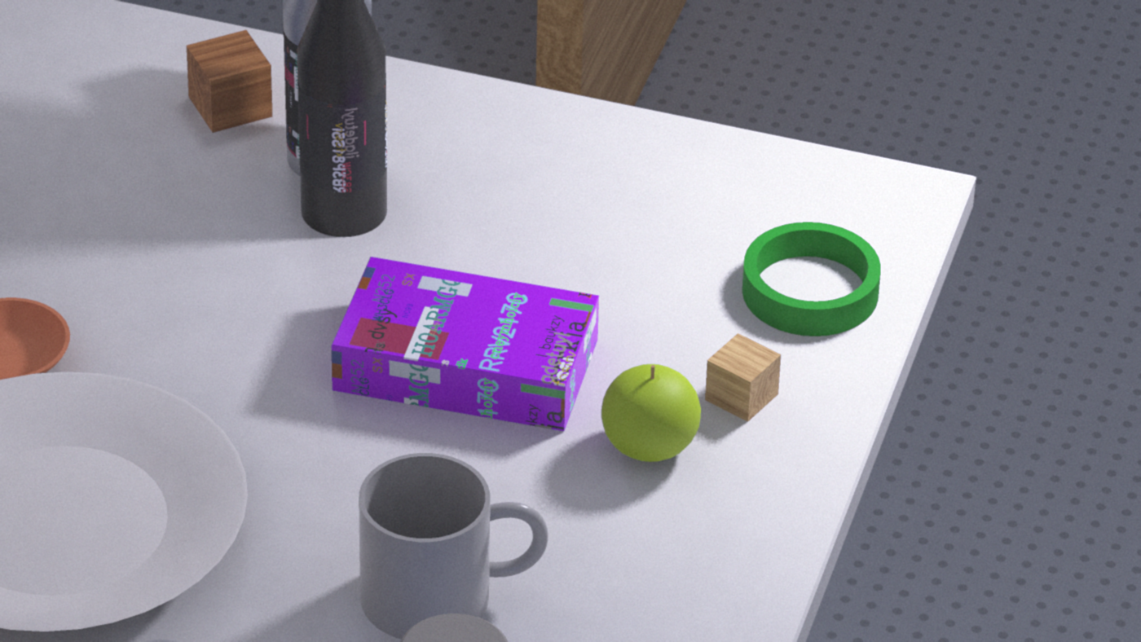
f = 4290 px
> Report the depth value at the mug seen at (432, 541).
9 ft
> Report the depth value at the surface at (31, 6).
10 ft
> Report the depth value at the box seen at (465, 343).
9 ft
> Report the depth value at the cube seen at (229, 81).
10 ft
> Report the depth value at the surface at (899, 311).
10 ft
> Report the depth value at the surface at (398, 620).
9 ft
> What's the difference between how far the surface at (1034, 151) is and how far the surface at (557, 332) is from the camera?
6 ft
